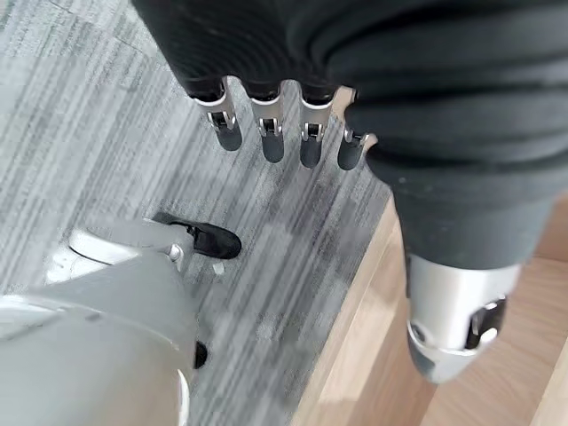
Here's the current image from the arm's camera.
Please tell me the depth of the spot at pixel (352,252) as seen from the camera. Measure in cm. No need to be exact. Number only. 71
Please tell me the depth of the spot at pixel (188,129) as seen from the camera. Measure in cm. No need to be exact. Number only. 56
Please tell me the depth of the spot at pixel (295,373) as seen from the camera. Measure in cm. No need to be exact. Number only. 70
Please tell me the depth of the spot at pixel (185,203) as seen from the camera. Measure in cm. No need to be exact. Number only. 58
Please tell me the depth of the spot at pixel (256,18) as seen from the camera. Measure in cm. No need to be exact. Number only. 6
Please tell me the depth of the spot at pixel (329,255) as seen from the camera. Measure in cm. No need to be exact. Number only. 69
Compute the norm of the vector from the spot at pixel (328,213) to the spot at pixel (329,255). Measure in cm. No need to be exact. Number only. 10
